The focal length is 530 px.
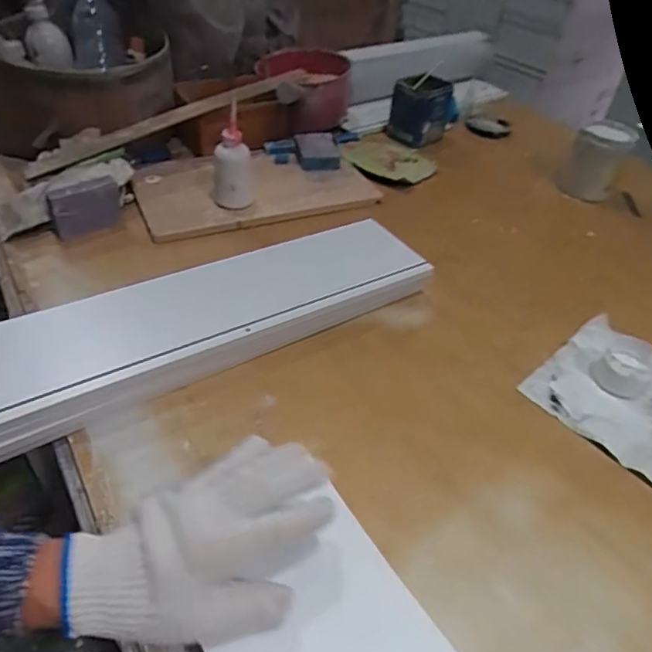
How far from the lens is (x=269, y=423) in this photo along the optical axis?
0.556 meters

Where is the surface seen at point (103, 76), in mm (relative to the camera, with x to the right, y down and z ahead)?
(-343, -385, 817)

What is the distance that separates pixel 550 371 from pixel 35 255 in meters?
0.718

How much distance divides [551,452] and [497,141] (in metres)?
0.795

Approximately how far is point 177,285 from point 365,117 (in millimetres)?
652

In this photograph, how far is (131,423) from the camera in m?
0.551

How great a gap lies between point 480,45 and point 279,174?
736 mm

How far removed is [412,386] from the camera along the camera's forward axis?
24.14 inches

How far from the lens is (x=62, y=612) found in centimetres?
30.2

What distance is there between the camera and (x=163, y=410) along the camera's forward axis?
0.565 m

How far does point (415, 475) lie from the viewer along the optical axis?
0.528 meters

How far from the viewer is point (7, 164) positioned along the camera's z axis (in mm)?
975

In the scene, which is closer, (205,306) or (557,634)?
(557,634)

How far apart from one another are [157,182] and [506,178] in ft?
2.124

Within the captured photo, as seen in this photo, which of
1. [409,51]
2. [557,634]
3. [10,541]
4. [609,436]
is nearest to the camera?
[10,541]

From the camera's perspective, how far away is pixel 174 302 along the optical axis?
69.3cm

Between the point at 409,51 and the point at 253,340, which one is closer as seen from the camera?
the point at 253,340

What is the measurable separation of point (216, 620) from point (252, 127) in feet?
2.766

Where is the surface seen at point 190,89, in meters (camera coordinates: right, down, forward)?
(-0.254, -0.444, 0.992)

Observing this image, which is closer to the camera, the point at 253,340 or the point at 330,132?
the point at 253,340

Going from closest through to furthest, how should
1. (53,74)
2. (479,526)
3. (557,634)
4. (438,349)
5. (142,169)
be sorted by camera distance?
1. (557,634)
2. (479,526)
3. (438,349)
4. (53,74)
5. (142,169)

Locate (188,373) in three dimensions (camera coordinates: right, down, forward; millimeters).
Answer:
(-151, 53, 583)

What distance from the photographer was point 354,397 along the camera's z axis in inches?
23.28
